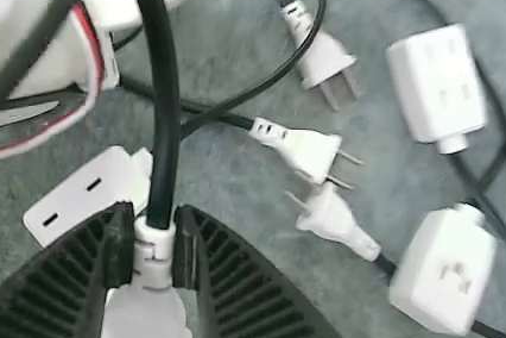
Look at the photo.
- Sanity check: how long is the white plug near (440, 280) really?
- I'd say 5.8 cm.
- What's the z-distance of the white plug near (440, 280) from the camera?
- It's 23.0 cm away.
